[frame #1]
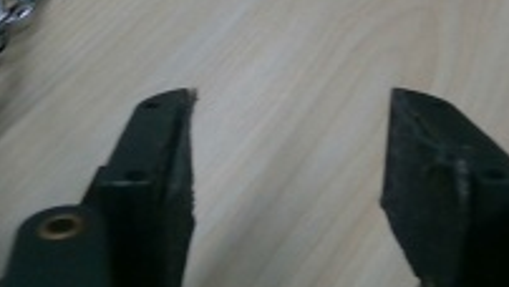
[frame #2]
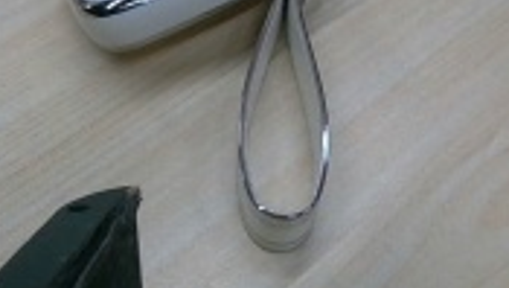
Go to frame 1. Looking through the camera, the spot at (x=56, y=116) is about 15.1 centimetres away.
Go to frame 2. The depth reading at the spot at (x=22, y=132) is 15.9 centimetres.
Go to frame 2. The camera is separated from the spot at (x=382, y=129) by 16.3 centimetres.
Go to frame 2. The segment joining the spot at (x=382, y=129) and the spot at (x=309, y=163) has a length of 2.2 centimetres.
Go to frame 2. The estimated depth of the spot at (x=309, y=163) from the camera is 15.6 centimetres.
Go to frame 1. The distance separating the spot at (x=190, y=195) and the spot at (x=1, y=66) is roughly 9.2 centimetres.
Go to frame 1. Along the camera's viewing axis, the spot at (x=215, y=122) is 15.5 centimetres out.
